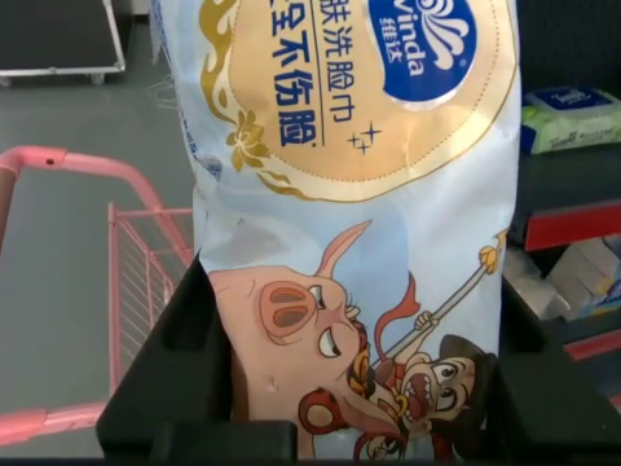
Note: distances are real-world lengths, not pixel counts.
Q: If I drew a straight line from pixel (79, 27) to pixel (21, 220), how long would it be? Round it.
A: 1.0m.
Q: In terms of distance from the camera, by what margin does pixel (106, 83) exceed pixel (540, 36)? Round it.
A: 1.6m.
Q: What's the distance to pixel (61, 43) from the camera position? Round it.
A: 2.1m.
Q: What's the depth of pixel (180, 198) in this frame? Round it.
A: 1.8m.
